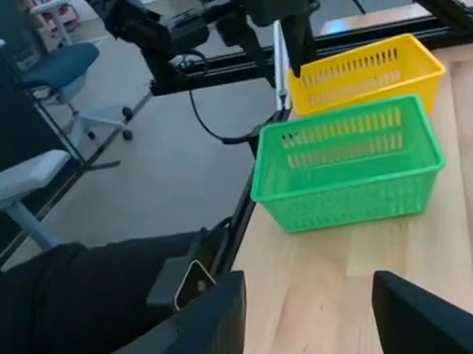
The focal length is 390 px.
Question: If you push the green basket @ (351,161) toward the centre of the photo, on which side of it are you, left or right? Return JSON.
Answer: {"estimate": "right"}

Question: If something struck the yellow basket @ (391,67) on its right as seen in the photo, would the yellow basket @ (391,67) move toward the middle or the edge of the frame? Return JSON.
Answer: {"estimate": "the middle"}

